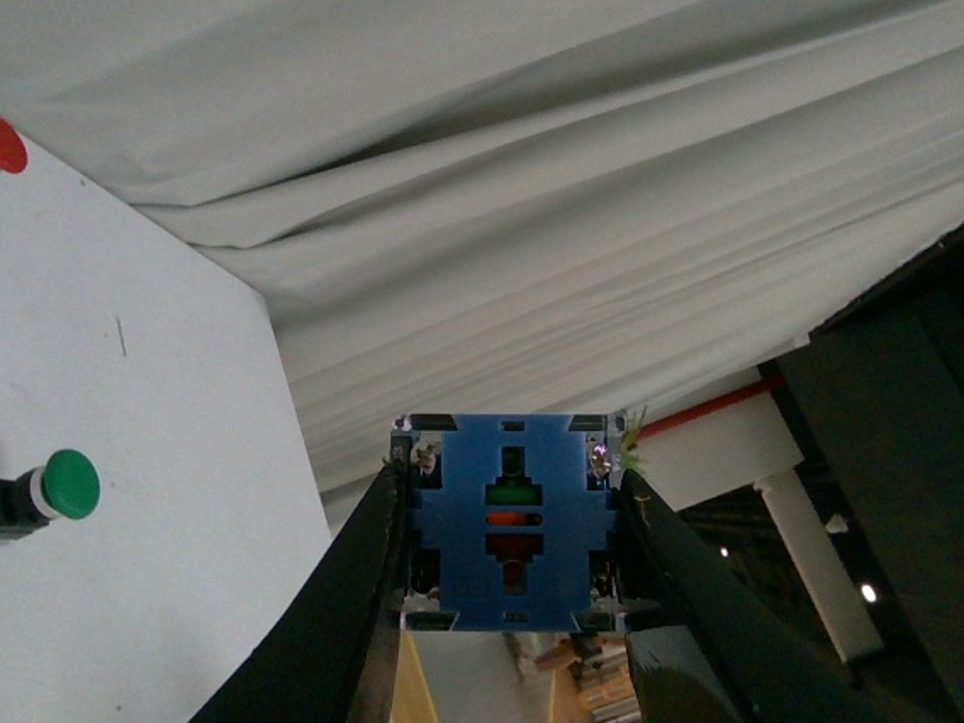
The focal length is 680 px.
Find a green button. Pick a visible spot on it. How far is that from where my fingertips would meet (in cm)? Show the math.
Where the fingertips would meet: at (499, 467), depth ≈ 10.2 cm
Green button: at (72, 484), depth ≈ 35.3 cm
Forward = object depth - fingertip depth = 35.3 - 10.2 = 25.1 cm
Right of the fingertips ≈ -20.2 cm
Down from the fingertips ≈ 6.2 cm
Distance = √(forward² + right² + down²) = √(25.1² + (-20.2)² + 6.2²) = 32.8 cm
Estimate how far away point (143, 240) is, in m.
0.670
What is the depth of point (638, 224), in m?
0.916
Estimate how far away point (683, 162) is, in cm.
87.1
